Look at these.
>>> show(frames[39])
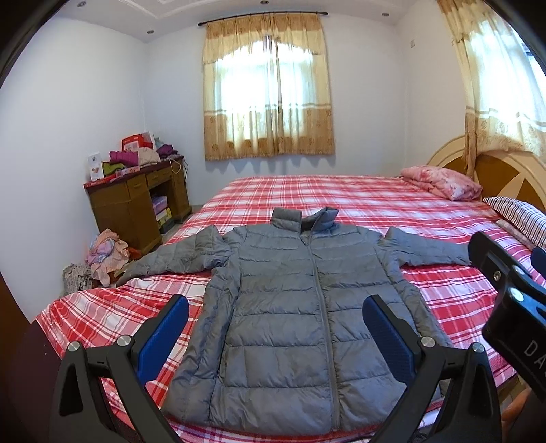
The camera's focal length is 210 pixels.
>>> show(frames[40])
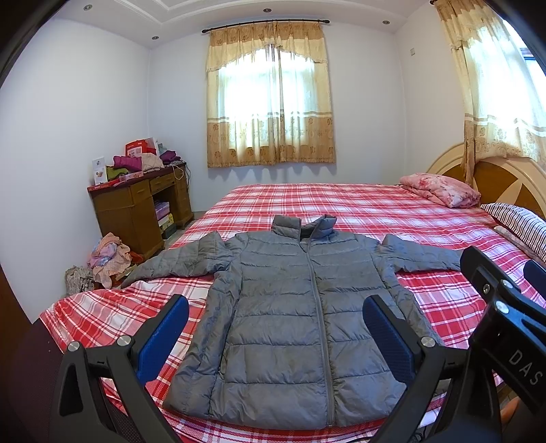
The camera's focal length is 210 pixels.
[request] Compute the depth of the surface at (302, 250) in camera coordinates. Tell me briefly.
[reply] 59.6 centimeters or so.
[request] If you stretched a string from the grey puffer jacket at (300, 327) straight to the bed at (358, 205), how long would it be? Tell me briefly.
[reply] About 85.1 centimeters, straight-line.
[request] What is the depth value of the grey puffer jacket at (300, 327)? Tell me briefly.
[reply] Estimated at 33.9 centimeters.
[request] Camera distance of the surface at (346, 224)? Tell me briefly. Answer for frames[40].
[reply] Approximately 78.7 centimeters.
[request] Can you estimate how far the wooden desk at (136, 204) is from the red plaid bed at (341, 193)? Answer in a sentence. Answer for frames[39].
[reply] That's roughly 150.9 centimeters.
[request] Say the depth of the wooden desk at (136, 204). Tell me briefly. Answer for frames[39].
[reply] 141.2 centimeters from the camera.
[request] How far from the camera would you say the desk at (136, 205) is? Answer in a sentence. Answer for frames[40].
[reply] I'd estimate 140.8 centimeters.
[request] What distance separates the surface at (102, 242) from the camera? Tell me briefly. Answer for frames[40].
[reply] Estimated at 124.4 centimeters.
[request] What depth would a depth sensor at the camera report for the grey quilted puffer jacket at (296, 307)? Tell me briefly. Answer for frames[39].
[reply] Depth: 35.7 centimeters.
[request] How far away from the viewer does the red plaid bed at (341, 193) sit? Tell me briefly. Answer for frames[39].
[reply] Estimated at 103.7 centimeters.
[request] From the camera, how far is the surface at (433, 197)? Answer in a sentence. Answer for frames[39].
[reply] Its depth is about 97.5 centimeters.
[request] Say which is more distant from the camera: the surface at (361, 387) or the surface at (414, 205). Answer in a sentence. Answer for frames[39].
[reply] The surface at (414, 205) is farther.
